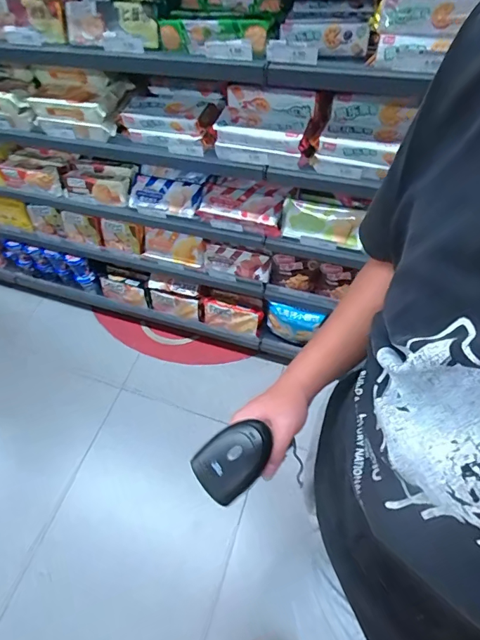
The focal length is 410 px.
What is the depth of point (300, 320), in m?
1.445
